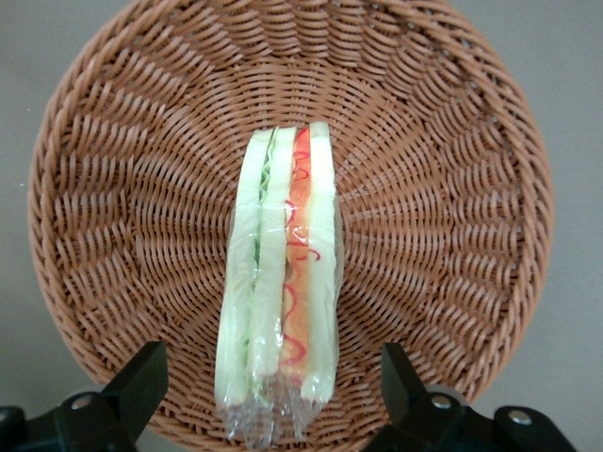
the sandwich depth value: 0.157 m
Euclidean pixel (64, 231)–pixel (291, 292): 0.155 m
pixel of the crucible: no crucible visible
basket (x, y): (443, 208)
